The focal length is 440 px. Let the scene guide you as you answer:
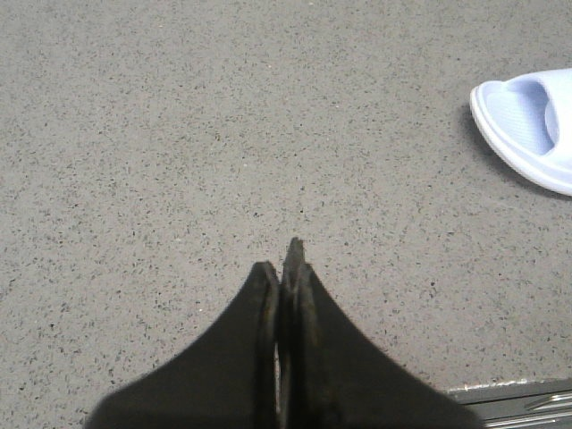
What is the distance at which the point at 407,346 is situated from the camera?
0.862 feet

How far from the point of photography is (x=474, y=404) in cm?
24.5

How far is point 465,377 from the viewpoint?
253mm

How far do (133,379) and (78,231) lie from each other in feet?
0.373

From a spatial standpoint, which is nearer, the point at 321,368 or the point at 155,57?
the point at 321,368

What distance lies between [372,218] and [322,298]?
0.720 ft

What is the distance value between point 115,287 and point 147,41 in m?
0.254

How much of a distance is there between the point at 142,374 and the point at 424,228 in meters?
0.203

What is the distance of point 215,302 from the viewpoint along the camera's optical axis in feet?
0.916

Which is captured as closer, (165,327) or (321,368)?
(321,368)

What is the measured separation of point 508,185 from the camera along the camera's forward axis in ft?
1.069

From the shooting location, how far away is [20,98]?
387 mm

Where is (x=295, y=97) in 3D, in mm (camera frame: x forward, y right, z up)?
(382, 7, 84)

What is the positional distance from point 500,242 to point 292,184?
14.9 centimetres

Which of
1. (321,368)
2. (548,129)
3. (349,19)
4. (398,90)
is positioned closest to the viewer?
(321,368)

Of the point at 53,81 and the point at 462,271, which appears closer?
the point at 462,271

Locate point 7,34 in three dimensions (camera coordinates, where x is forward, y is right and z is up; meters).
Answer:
(0.439, -0.278, 0.159)

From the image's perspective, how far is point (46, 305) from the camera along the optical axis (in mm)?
281

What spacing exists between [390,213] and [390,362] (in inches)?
9.74

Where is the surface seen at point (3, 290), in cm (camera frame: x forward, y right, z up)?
(28.7, -18.4, -6.3)

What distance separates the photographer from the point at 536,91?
13.07 inches

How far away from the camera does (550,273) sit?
0.287 metres

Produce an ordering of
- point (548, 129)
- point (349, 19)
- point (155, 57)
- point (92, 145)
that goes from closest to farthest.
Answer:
point (548, 129) < point (92, 145) < point (155, 57) < point (349, 19)
